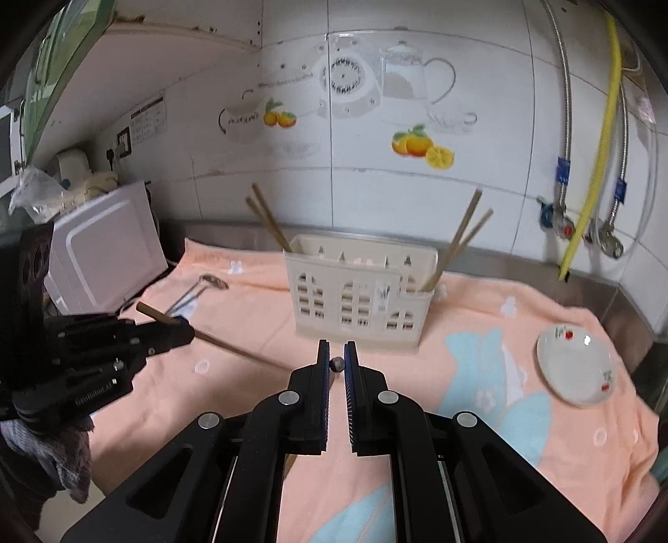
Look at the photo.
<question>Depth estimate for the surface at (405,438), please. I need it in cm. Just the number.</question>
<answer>6.0</answer>
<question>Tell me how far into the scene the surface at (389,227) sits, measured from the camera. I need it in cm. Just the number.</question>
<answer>43.2</answer>
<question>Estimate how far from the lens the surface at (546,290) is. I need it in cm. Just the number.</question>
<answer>35.6</answer>
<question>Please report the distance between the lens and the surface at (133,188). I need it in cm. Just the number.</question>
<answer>41.8</answer>
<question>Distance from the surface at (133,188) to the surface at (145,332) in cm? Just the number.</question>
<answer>48.9</answer>
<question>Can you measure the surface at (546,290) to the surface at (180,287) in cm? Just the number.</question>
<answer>73.9</answer>
